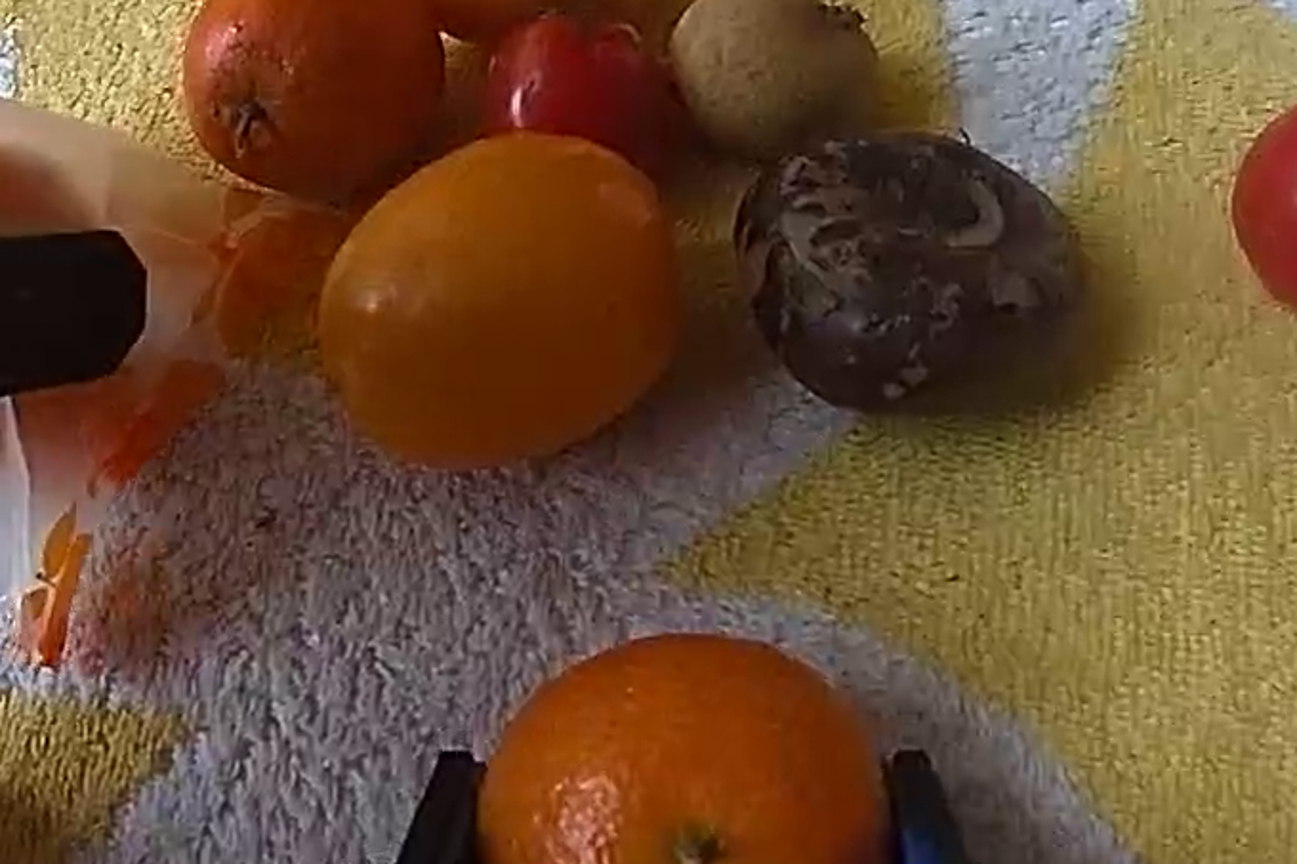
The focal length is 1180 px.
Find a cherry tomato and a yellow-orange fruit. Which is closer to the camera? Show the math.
Cherry tomato: at (580, 86), depth ≈ 15.1 cm
Yellow-orange fruit: at (494, 296), depth ≈ 12.7 cm
Comparison: 12.7 < 15.1
Closer: yellow-orange fruit
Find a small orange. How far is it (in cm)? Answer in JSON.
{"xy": [679, 840], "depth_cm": 9.8}
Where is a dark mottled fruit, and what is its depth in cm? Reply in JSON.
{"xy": [908, 267], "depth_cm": 12.8}
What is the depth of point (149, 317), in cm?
14.9
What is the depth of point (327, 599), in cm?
14.7
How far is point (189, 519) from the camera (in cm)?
15.5
